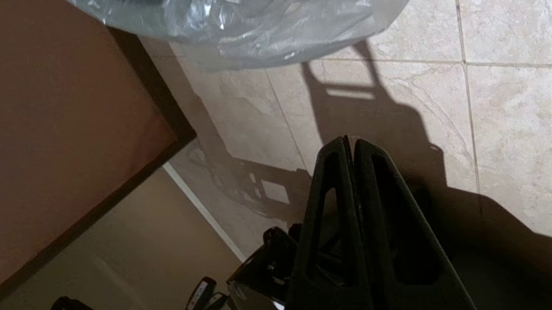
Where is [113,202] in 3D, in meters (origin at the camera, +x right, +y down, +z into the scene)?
(-0.310, 0.092, 0.860)

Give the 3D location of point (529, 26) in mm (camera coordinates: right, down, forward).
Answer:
(226, -115, 362)

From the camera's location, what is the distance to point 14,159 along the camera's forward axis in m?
0.74

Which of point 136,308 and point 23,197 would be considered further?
point 136,308

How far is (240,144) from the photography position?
0.86 m

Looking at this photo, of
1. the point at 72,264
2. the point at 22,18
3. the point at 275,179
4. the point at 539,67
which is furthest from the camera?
the point at 72,264

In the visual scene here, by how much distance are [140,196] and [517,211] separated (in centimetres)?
89.9

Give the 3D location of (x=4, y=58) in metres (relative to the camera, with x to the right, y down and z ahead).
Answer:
(-0.418, -0.149, 0.717)

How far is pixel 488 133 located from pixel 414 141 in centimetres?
10.3

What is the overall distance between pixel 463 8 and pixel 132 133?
67.4cm

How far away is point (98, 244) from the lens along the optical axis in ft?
3.49

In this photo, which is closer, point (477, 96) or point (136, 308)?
point (477, 96)

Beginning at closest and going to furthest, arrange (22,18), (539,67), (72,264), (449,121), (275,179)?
(539,67) < (449,121) < (22,18) < (275,179) < (72,264)

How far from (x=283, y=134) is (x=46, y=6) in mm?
434

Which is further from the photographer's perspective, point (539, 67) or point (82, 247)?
point (82, 247)

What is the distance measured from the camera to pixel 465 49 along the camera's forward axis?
0.42 m

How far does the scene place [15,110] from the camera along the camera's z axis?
2.419 feet

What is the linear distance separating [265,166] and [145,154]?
0.25 metres

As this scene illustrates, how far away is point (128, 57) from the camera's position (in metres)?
0.84

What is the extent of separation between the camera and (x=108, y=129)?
0.85 metres

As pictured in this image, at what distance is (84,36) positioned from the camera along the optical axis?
31.17 inches

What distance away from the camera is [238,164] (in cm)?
93.1

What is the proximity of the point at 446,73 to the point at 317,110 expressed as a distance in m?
0.22
